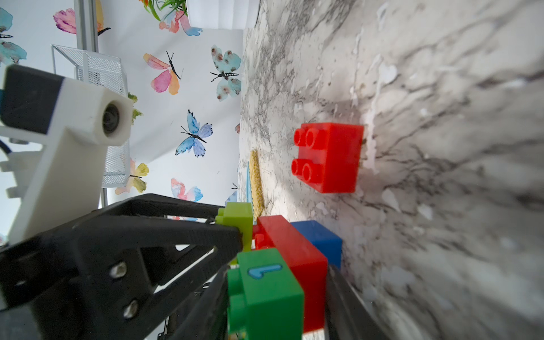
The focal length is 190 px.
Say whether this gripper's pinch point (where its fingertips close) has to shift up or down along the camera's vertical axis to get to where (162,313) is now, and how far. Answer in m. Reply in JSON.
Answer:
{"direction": "down", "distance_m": 0.019}

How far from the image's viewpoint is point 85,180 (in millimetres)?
105

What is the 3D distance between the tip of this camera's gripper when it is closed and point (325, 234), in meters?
0.038

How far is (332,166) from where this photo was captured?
9.1 centimetres

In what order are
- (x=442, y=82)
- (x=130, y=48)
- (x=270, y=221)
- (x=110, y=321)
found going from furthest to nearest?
(x=130, y=48), (x=270, y=221), (x=110, y=321), (x=442, y=82)

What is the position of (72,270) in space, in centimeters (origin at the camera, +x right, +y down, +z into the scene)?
(-7.9, 3.7, 7.5)

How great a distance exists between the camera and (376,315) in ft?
0.271

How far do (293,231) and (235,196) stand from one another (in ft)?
1.972

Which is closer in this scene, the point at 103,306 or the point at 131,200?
the point at 103,306

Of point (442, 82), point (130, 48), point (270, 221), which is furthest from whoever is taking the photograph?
point (130, 48)

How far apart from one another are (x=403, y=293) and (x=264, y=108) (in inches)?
9.98

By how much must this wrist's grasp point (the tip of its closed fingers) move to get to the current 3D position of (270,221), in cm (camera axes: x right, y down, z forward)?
(-0.2, -1.8, 3.0)

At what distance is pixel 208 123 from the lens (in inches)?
24.78

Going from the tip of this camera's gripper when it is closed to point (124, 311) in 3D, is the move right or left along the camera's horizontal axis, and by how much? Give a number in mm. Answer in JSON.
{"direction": "left", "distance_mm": 70}

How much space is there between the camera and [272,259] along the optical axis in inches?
3.22

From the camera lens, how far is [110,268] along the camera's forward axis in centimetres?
8.3

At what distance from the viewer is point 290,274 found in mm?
73

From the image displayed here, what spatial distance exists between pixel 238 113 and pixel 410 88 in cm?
61.6

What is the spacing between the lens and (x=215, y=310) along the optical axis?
0.069 meters

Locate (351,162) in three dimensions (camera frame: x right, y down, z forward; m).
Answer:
(0.038, -0.003, 0.093)

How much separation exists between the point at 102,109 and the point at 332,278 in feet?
0.442

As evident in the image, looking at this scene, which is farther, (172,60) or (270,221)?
(172,60)

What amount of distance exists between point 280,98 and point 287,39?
0.175 feet

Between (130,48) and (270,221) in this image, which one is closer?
(270,221)

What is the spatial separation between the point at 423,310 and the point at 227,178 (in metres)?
0.648

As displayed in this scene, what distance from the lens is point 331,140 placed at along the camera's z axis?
8.8 cm

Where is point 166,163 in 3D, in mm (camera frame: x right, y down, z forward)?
(-347, -17, 620)
